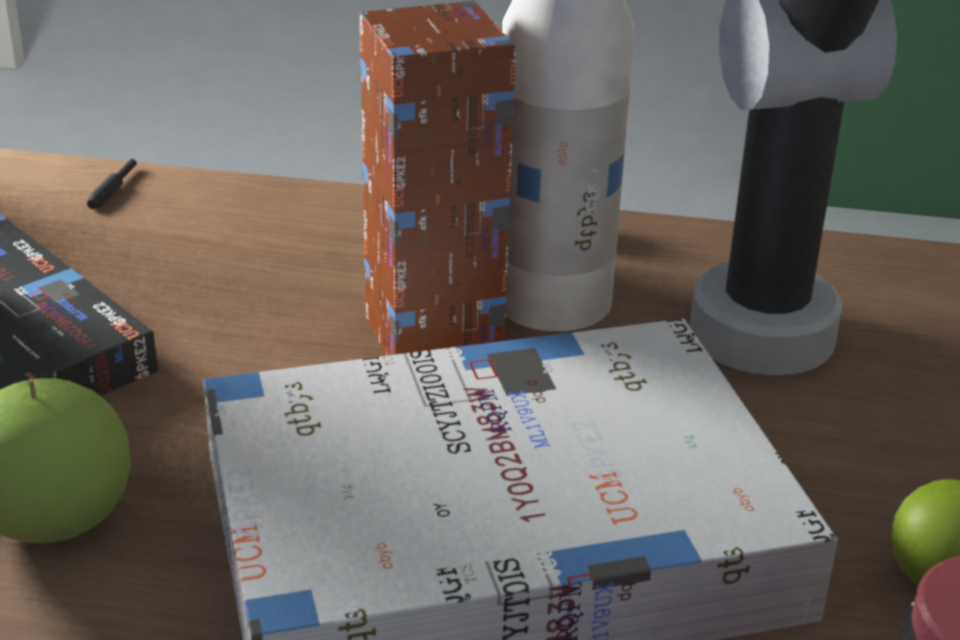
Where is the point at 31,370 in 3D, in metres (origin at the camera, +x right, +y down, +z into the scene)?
(-0.249, 0.028, 0.829)

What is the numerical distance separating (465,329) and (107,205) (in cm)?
31.8

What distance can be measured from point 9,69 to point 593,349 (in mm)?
2596

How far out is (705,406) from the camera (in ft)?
2.54

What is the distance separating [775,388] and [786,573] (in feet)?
0.68

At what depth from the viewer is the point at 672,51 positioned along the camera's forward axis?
3.30m

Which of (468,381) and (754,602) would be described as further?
(468,381)

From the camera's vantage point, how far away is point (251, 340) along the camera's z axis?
913mm

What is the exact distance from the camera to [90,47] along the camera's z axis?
324.0 cm

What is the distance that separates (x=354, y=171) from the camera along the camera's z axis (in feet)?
9.10

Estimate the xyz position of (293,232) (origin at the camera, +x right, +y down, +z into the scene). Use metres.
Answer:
(-0.128, -0.060, 1.027)

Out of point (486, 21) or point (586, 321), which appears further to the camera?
point (586, 321)

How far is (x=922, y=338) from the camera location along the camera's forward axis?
3.058 feet

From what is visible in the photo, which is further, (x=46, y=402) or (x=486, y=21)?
(x=486, y=21)

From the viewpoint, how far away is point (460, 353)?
81.2cm

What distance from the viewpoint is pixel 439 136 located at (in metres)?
0.81

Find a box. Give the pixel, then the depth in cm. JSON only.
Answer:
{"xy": [512, 496], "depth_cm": 71.0}

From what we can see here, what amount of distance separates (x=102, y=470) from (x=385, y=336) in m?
0.22
